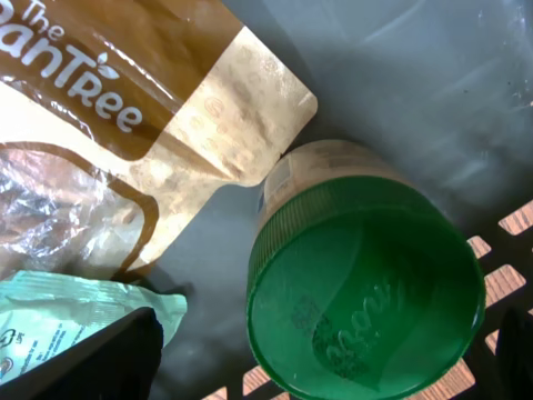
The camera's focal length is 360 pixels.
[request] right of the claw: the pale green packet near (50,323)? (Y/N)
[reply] N
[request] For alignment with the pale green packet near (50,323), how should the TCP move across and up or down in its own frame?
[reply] left by 10.8 cm; down by 3.9 cm
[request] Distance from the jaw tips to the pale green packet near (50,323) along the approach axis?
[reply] ~4.0 cm
